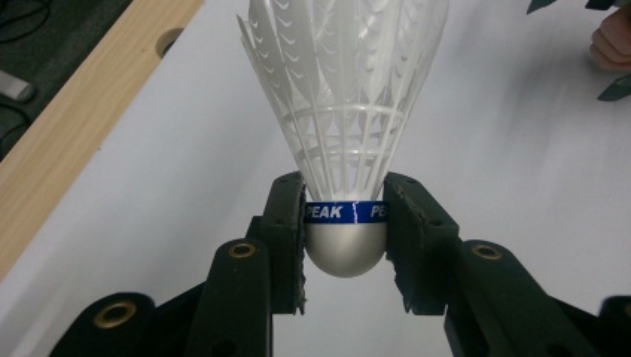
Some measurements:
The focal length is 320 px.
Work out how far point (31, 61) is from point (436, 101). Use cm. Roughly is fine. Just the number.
145
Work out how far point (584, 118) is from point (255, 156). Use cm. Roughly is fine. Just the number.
34
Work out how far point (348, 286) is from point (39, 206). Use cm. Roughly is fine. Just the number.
31
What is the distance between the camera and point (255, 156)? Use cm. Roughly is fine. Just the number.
32
